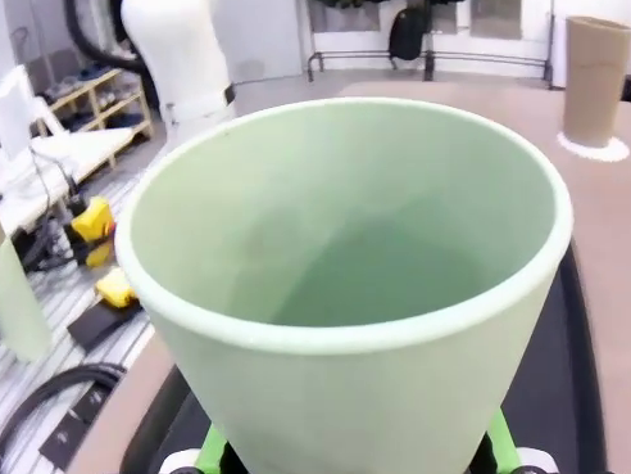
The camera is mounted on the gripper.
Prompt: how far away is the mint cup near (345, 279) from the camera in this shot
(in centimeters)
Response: Somewhere near 13.8 centimeters.

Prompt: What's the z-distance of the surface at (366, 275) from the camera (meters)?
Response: 0.137 meters or so.

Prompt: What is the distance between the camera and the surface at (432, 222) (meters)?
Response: It's 0.121 meters away.

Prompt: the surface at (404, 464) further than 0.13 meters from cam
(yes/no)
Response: No.

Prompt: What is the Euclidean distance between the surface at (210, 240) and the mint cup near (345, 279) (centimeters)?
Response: I'd say 4.5 centimeters.

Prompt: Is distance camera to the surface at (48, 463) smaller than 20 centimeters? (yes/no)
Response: No.

